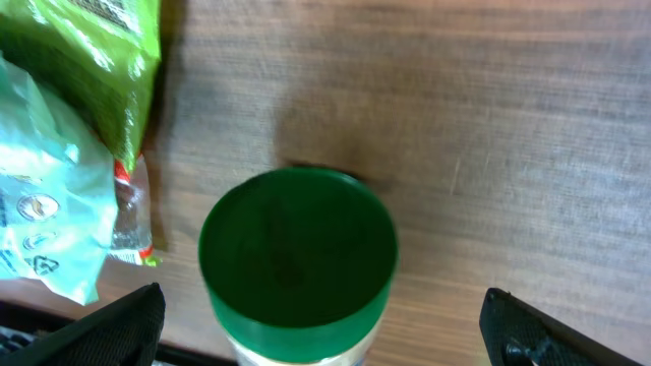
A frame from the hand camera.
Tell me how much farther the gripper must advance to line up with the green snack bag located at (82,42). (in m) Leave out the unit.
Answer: 0.047
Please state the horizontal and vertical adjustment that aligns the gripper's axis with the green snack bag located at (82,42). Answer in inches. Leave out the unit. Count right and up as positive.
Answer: (-3.2, 2.7)
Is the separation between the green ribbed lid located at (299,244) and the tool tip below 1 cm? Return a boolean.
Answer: false
